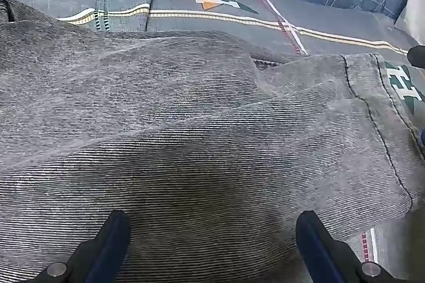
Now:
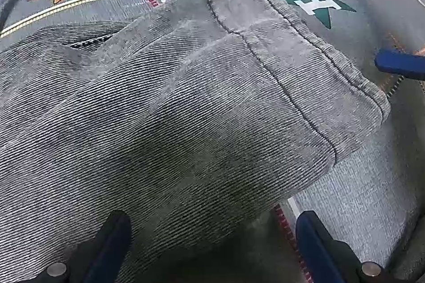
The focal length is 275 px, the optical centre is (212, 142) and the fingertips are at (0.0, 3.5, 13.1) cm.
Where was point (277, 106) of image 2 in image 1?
[383, 161]
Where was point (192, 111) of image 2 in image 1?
[333, 146]
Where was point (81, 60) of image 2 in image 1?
[256, 73]
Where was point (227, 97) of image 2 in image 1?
[352, 144]
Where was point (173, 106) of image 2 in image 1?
[325, 138]
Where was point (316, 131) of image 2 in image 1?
[402, 185]
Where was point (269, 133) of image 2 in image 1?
[379, 177]
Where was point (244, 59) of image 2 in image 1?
[366, 120]
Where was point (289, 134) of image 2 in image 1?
[388, 182]
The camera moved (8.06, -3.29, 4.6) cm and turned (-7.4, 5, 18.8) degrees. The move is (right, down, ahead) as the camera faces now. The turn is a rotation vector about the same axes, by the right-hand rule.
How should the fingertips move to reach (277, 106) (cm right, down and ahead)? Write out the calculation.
Match in image 1: (383, 161)
Lens distortion: too large to triangulate
Depth ≈ 16.5 cm
Right of the camera = (x - centre x) · depth / focal length = (277 - 212) · 16.5 / 275 = 3.9 cm
Down from the camera = (y - centre y) · depth / focal length = (106 - 142) · 16.5 / 275 = -2.2 cm
Offset = (right, down, depth) - fingertips = (3.9, -2.2, 16.5) - (0.0, 3.5, 13.1) = (3.9, -5.7, 3.4) cm
Between the fingers? no
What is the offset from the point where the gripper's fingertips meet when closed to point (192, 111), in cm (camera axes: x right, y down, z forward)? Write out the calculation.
Match in image 1: (333, 146)
Lens distortion: too large to triangulate
Depth ≈ 15.8 cm
Right of the camera = (x - centre x) · depth / focal length = (192 - 212) · 15.8 / 275 = -1.1 cm
Down from the camera = (y - centre y) · depth / focal length = (111 - 142) · 15.8 / 275 = -1.8 cm
Offset = (right, down, depth) - fingertips = (-1.1, -1.8, 15.8) - (0.0, 3.5, 13.1) = (-1.1, -5.3, 2.7) cm
Between the fingers? no
